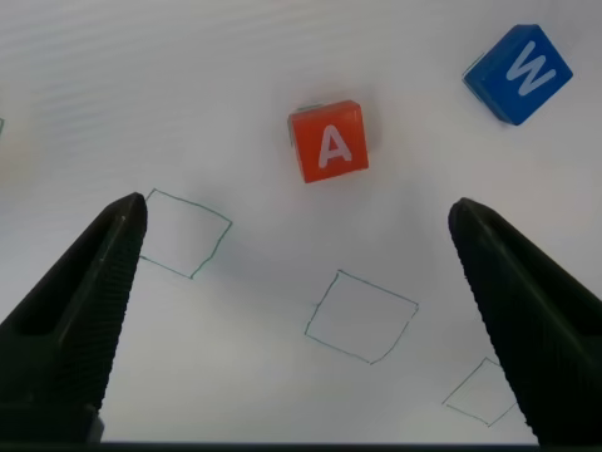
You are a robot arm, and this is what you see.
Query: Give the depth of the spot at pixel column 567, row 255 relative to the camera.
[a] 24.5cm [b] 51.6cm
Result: a
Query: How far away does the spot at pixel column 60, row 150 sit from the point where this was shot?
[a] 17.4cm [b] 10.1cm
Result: a
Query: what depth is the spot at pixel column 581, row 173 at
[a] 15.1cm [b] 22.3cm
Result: b
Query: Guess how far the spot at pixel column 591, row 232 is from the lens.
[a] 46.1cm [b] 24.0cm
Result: b
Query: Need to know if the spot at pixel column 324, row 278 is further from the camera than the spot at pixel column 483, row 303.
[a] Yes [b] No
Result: a
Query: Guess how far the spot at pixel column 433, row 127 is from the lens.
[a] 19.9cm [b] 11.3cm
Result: a
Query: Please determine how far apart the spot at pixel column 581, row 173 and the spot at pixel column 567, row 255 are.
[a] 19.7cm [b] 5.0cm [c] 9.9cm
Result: b
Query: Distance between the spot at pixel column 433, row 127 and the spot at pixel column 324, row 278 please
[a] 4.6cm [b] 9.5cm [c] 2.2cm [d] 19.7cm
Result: b
